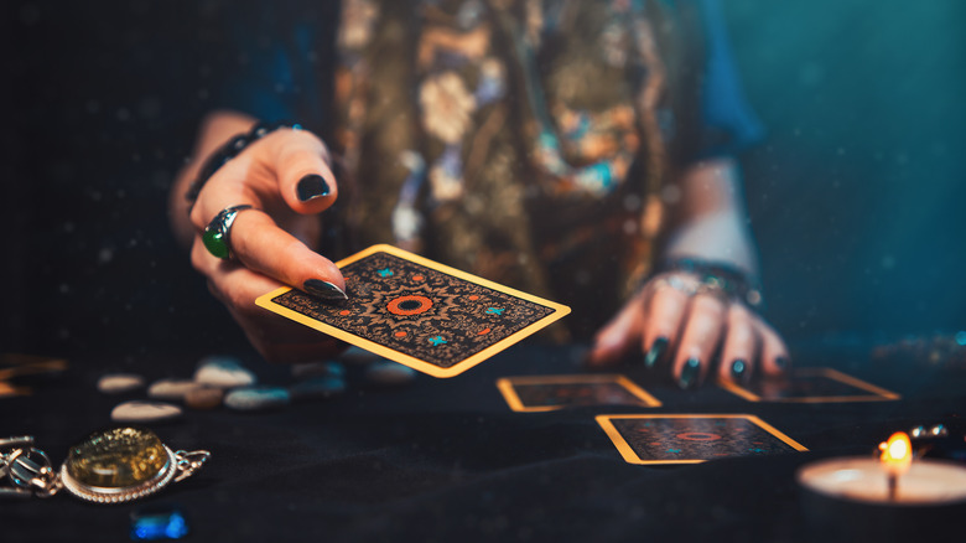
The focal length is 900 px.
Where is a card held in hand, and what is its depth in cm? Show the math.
Pixel: (419, 313)
Edges: (260, 298), (567, 313)
Apparent size = sqrt((567 - 260)^2 + (313 - 298)^2) = 307 px
Actual size: about 11.6 cm
Depth = focal length * actual size / apparent size = 900 * 11.6 / 307 = 34.0 cm
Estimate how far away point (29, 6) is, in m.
0.61
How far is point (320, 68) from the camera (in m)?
0.58
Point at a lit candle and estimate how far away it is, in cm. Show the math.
Pixel: (896, 460)
Edges: (891, 500), (899, 432)
Apparent size = sqrt((899 - 891)^2 + (500 - 432)^2) = 68 px
Actual size: about 2.1 cm
Depth = focal length * actual size / apparent size = 900 * 2.1 / 68 = 27.8 cm
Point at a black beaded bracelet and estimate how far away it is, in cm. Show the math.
Pixel: (232, 154)
Edges: (185, 194), (296, 123)
Apparent size = sqrt((296 - 185)^2 + (194 - 123)^2) = 132 px
Actual size: about 6.0 cm
Depth = focal length * actual size / apparent size = 900 * 6.0 / 132 = 40.9 cm
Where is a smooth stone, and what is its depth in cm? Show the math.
Pixel: (117, 458)
Edges: (67, 464), (166, 451)
Apparent size = sqrt((166 - 67)^2 + (464 - 451)^2) = 100 px
Actual size: about 3.1 cm
Depth = focal length * actual size / apparent size = 900 * 3.1 / 100 = 27.9 cm
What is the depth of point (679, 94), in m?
0.61
